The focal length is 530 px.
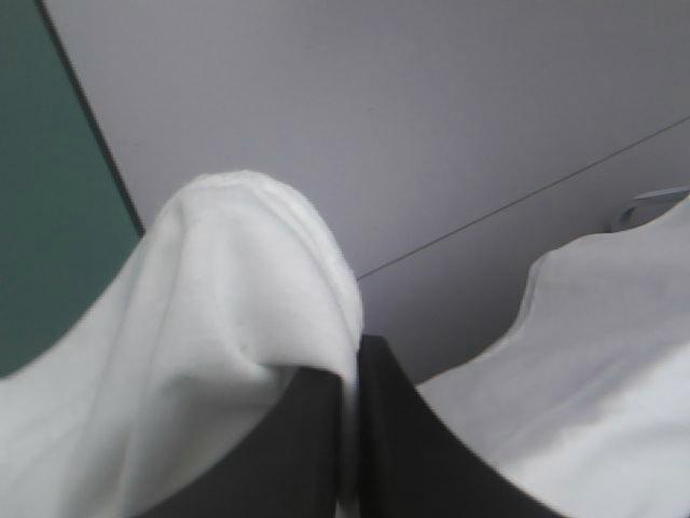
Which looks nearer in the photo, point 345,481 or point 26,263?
point 345,481

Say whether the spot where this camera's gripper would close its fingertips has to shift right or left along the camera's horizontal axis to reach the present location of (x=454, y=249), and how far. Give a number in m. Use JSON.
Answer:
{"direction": "right", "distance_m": 0.053}

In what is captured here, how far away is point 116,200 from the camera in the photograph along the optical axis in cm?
21.8

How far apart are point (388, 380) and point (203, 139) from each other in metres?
0.17

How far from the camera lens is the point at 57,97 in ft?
0.72

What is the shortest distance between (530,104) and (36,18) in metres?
0.24

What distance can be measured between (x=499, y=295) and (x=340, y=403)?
0.19 metres

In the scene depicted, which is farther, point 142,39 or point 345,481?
point 142,39

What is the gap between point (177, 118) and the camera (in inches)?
9.14

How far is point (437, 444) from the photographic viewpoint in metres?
0.08

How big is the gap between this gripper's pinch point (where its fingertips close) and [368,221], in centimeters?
13.3

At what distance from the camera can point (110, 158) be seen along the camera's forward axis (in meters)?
0.22

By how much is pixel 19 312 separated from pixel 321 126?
14.6 centimetres

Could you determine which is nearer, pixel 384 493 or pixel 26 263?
pixel 384 493

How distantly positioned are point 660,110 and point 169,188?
0.28 metres

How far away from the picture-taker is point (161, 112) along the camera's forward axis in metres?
0.23

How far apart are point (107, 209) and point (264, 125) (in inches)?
3.01

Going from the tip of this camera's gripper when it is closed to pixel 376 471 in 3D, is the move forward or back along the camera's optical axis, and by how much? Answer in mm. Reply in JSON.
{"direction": "back", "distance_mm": 51}

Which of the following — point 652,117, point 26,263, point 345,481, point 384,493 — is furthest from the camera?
point 652,117

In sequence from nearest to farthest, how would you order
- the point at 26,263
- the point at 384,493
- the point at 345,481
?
the point at 384,493
the point at 345,481
the point at 26,263

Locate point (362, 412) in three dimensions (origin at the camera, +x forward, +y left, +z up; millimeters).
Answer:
(94, -3, -32)

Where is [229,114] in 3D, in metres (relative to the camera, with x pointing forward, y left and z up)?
(0.240, 0.051, 0.053)

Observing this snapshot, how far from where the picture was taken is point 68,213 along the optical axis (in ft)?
0.69

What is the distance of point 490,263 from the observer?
0.874 ft

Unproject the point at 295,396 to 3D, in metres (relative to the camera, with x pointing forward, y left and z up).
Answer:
(0.091, 0.008, -0.028)

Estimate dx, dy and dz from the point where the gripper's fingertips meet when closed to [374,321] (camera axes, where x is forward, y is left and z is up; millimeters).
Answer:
(120, -13, -7)

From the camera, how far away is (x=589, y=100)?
306 millimetres
